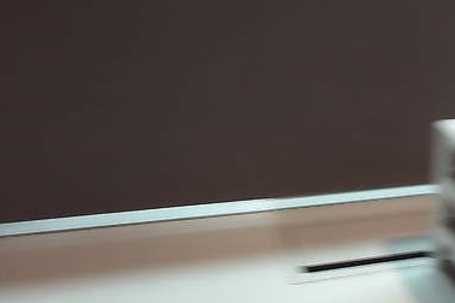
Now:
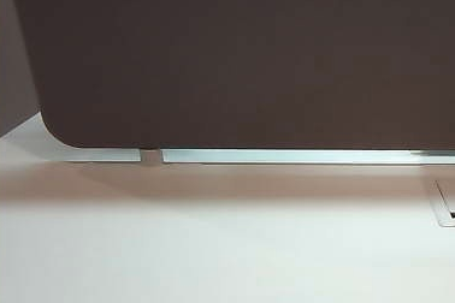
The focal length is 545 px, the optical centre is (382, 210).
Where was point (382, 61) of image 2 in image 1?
[215, 120]
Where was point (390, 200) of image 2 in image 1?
[239, 260]
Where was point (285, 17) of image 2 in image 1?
[101, 84]
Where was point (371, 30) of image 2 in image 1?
[199, 91]
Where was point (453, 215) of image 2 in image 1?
[303, 270]
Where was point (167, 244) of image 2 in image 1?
out of view
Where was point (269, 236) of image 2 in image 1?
out of view
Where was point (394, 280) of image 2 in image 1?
out of view
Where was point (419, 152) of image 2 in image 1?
[269, 199]
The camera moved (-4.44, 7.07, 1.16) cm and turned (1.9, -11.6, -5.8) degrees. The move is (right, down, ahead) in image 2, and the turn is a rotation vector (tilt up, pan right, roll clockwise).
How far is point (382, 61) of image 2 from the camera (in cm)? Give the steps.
Match in image 1: (215, 120)
Lens distortion: small
Corrected for the turn = (215, 120) rotated by (-1.9, 11.6, 5.8) degrees = (339, 131)
Disparity in y = 131 - 61 = 70 px
Pixels from centre = 131 - 210 = -79 px
Depth = (focal length · move down - pixels from centre · move ahead) / disparity = (545 · 7.07 - (-79) · 1.16) / 70 = (3853.15 - (-91.64)) / 70 = 3944.79 / 70 = 56.4 cm
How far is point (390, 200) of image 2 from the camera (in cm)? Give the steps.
Match in image 1: (239, 260)
Lens distortion: small
Corrected for the turn = (239, 260) rotated by (-1.9, 11.6, 5.8) degrees = (347, 268)
Disparity in y = 268 - 200 = 68 px
Pixels from centre = 268 - 210 = 58 px
Depth = (focal length · move down - pixels from centre · move ahead) / disparity = (545 · 7.07 - 58 · 1.16) / 68 = (3853.15 - 67.28) / 68 = 3785.87 / 68 = 55.7 cm
